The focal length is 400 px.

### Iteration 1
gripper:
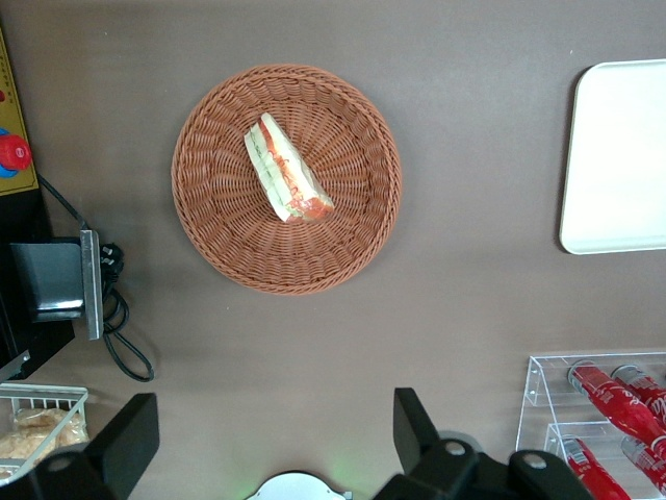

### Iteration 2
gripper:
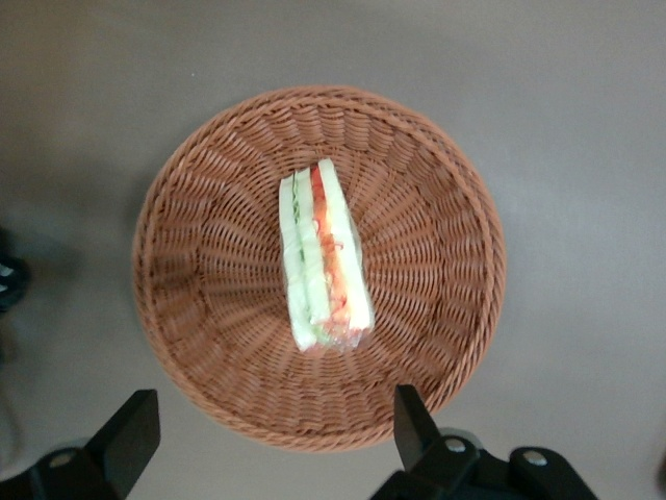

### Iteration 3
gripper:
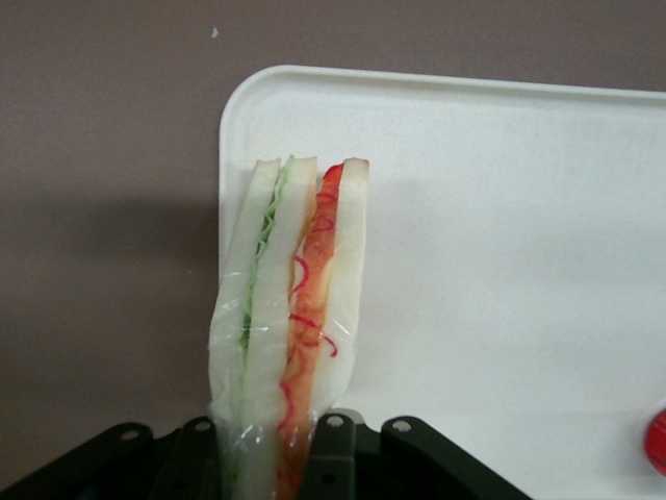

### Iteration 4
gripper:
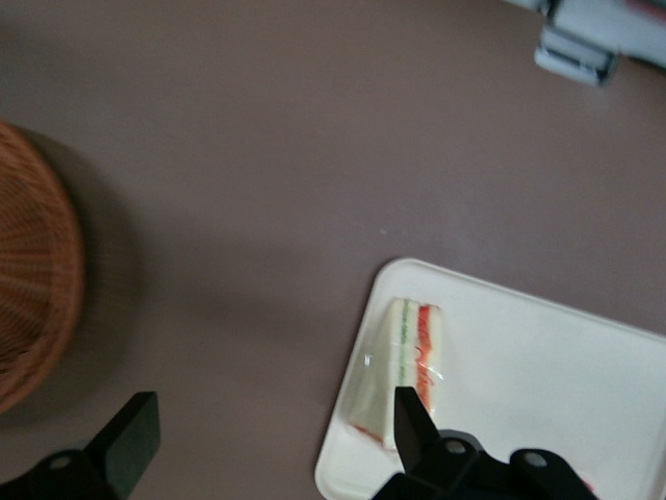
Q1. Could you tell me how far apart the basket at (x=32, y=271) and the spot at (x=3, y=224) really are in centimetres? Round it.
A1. 5 cm

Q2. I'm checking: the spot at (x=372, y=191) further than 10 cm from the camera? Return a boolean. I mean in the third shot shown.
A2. true

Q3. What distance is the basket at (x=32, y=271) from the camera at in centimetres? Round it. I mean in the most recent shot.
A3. 37 cm

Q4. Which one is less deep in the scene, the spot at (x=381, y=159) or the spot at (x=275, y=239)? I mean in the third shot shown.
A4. the spot at (x=275, y=239)

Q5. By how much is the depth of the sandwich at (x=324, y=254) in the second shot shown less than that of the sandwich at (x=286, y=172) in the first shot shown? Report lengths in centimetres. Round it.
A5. 19 cm

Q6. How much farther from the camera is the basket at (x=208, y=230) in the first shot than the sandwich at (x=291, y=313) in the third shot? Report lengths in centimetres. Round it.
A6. 43 cm

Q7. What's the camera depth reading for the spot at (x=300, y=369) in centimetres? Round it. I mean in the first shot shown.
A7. 66 cm

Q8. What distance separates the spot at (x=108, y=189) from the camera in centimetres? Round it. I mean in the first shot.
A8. 56 cm

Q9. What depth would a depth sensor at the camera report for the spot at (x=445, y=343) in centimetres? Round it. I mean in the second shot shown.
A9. 35 cm

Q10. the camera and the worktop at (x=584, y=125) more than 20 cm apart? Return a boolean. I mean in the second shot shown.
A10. true

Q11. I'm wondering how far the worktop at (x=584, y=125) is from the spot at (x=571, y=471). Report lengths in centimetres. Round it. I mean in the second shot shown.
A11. 35 cm

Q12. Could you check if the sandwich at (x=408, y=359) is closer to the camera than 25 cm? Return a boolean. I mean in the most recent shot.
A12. false

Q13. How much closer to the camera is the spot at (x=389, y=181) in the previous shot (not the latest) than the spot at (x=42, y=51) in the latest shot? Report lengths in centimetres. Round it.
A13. 16 cm

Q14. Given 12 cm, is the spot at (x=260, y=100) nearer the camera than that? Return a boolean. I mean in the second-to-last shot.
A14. false

